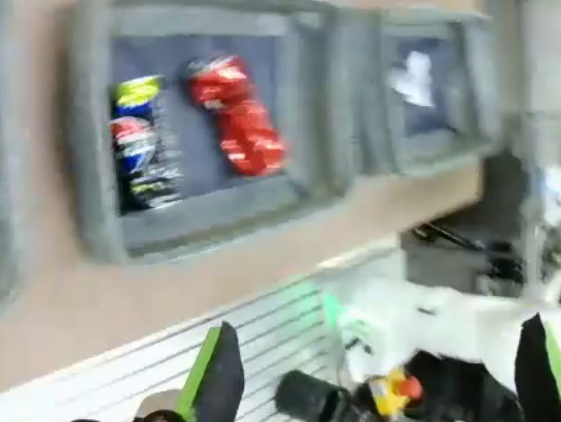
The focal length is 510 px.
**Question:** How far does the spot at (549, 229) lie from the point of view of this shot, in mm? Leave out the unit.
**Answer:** 1728

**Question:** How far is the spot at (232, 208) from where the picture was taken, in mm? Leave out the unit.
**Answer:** 527

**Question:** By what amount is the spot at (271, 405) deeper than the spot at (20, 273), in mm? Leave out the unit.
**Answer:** 494

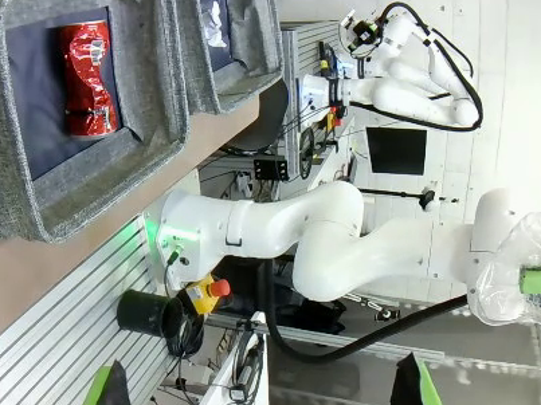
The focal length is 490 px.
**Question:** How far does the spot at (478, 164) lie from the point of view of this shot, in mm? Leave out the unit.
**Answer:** 3466

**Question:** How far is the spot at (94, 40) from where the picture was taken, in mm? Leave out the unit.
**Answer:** 456

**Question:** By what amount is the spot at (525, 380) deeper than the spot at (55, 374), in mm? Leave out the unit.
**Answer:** 2557

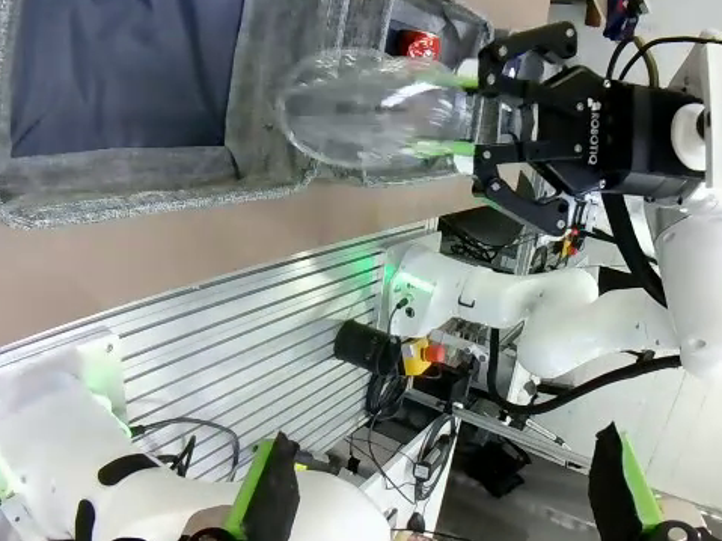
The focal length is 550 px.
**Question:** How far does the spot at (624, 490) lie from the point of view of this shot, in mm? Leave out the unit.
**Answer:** 104

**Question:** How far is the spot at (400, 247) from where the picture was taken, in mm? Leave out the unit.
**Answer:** 1113

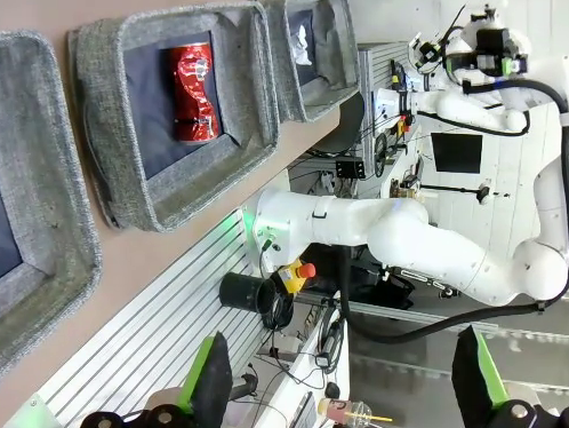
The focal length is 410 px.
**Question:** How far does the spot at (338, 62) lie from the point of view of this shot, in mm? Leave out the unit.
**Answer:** 859

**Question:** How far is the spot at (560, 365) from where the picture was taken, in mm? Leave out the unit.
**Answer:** 2806

